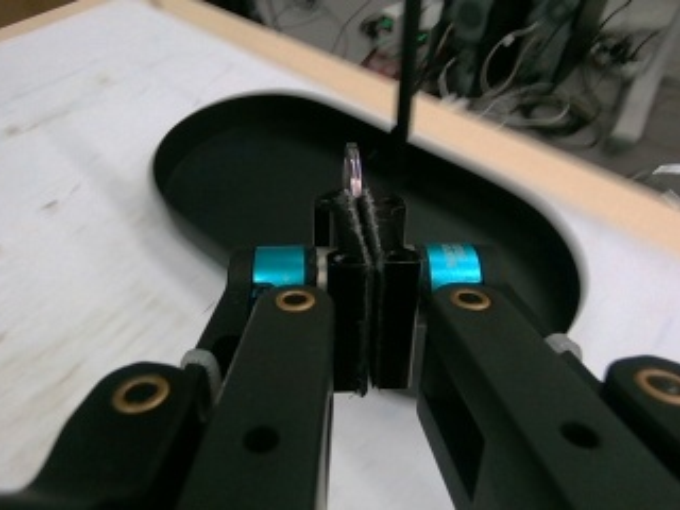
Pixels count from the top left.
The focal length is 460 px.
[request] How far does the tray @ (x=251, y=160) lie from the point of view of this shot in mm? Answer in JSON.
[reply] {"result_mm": 362}
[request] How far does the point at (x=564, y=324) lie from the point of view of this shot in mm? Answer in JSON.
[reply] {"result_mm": 248}
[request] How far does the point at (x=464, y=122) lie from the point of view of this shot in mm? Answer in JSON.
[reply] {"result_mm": 417}
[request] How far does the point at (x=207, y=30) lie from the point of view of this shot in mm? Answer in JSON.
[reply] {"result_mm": 513}
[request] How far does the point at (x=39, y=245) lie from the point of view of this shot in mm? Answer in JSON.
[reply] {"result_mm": 306}
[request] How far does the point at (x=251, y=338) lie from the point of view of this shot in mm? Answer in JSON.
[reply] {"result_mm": 66}
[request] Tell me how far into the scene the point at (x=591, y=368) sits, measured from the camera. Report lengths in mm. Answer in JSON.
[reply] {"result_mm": 250}
